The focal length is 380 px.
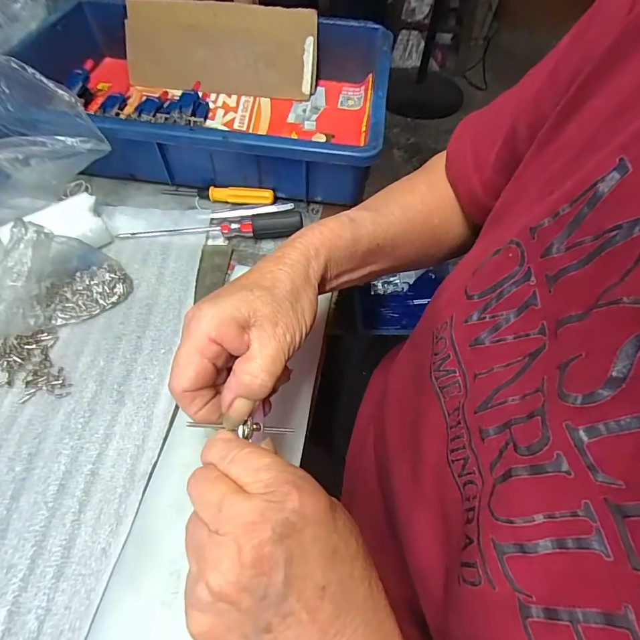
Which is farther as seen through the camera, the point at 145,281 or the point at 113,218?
the point at 113,218

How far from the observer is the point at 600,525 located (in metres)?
0.127

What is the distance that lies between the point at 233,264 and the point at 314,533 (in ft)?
0.887

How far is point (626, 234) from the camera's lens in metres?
0.133

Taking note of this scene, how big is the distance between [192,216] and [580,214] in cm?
34.6

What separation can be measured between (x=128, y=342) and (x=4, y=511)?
131 mm

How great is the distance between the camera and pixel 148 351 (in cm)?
30.7

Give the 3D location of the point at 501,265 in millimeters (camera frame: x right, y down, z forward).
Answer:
(87, -26, 183)

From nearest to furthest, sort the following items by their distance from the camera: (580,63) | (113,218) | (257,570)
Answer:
(257,570) < (580,63) < (113,218)

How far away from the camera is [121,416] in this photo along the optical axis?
27.8 cm

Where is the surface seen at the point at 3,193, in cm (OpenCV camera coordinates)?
(-32.6, -13.0, 39.4)

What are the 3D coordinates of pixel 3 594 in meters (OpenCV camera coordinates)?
(-0.181, 0.156, 0.219)

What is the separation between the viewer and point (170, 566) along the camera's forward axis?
0.224 metres

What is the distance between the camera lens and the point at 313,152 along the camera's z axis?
347mm

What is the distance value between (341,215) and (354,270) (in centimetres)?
3.7

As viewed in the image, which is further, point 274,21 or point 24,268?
point 274,21

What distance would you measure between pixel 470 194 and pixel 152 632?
12.64 inches

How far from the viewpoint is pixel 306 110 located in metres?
0.509

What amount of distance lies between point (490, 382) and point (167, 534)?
207 millimetres

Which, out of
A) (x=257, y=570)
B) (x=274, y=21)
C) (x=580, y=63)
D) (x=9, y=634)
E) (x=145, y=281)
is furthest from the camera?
(x=274, y=21)

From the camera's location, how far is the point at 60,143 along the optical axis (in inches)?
13.42

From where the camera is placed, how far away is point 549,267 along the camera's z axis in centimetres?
16.1

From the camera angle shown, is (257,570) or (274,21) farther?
(274,21)
